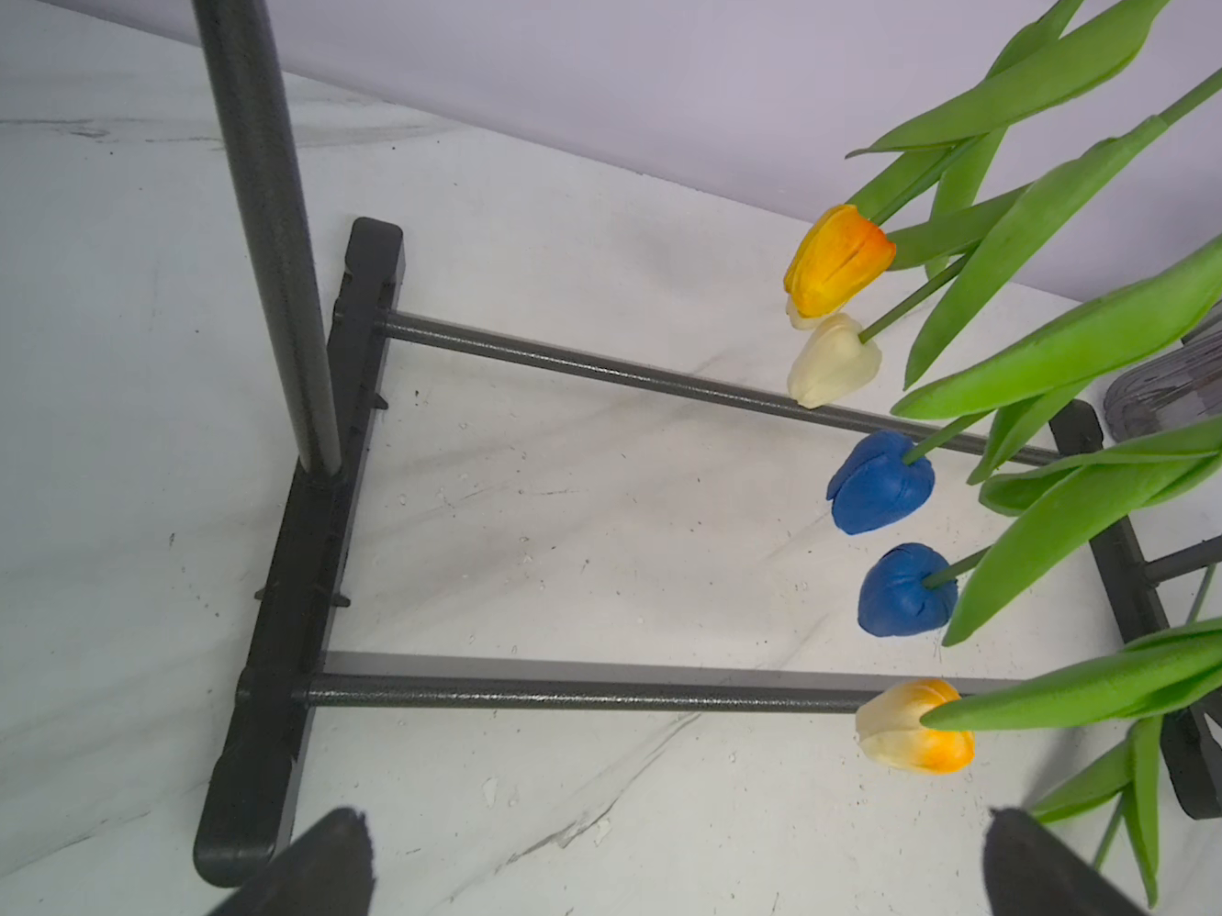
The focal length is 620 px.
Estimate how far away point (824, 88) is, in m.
0.475
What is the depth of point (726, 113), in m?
0.485
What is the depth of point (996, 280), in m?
0.228
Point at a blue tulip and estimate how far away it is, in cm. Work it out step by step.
Position in the image: (884, 496)
Edge pixels: (858, 443), (896, 521)
Apparent size = √((896 − 858)² + (521 − 443)²) = 87 px
Physical size ≈ 3.5 cm
Distance from the camera = focal length × physical size ÷ apparent size = 620 × 3.5 ÷ 87 = 24.9 cm
